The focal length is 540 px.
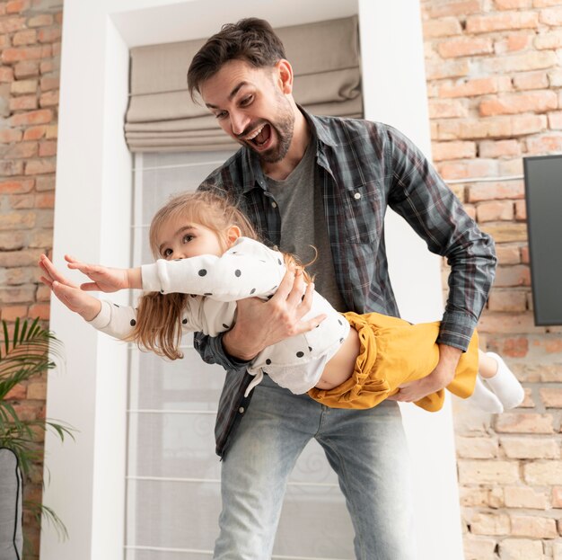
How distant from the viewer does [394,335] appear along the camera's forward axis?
1303 mm

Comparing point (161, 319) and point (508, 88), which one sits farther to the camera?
point (508, 88)

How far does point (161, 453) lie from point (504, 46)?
2.27 meters

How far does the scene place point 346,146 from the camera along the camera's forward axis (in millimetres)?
1509

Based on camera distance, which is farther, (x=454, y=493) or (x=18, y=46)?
(x=18, y=46)

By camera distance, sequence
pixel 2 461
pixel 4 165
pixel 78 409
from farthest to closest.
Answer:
1. pixel 4 165
2. pixel 78 409
3. pixel 2 461

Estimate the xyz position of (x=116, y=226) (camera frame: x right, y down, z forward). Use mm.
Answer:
(-751, -245, 2473)

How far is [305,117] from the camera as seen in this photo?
158 centimetres

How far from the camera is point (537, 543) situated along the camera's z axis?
1.94 meters

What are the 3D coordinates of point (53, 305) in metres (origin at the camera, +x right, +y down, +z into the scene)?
(-0.97, 0.11, 2.32)

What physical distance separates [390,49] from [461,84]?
1.07 ft

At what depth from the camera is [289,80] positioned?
1.58m

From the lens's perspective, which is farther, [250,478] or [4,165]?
[4,165]

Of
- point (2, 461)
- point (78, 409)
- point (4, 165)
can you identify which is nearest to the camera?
point (2, 461)

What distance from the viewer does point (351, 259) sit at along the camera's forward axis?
4.74 feet

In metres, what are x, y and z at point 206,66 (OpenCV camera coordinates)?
(-0.20, -0.58, 1.46)

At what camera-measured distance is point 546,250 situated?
1.89 meters

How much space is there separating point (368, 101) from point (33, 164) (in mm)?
1603

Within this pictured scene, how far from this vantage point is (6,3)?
108 inches

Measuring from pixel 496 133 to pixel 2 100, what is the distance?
232 centimetres

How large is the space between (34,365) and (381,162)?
1695mm

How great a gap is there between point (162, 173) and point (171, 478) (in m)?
1.42

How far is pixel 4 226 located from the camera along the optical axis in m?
2.59
